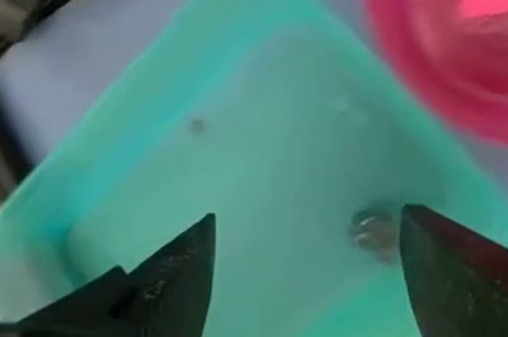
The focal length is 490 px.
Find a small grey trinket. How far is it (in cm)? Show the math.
Pixel: (371, 231)
Edge pixels: (374, 207), (374, 255)
Apparent span = 255 − 207 = 48 px
Actual span ≈ 2.1 cm
Distance = focal length × actual span / apparent span = 490 × 2.1 / 48 = 21.4 cm
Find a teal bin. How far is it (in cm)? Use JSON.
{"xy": [215, 184], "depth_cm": 23.4}
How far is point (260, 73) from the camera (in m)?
0.222
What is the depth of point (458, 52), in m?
0.193
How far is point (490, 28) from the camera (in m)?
0.190
